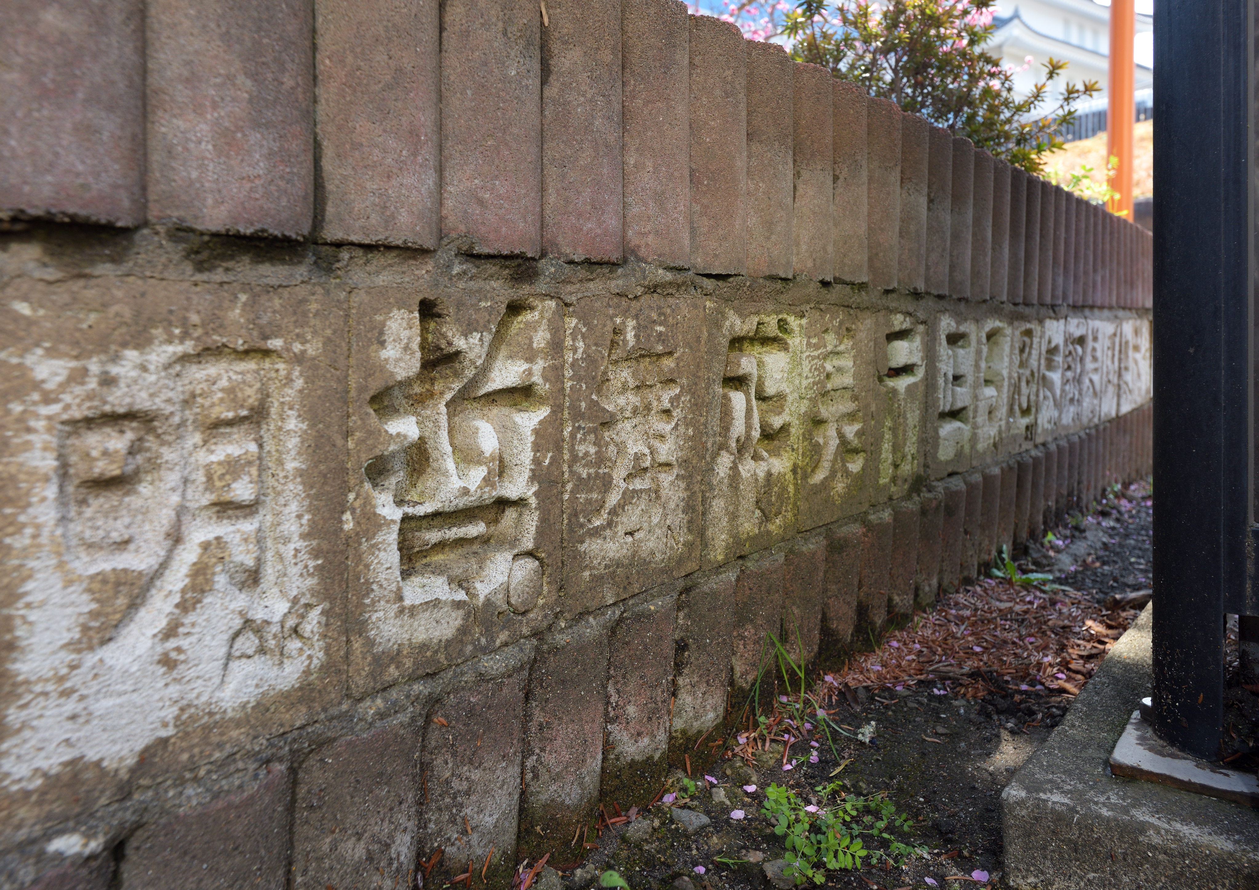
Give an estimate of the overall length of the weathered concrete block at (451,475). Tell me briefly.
Roughly 0.204 m.
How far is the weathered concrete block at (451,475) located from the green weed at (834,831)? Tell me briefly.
About 0.331 m, straight-line.
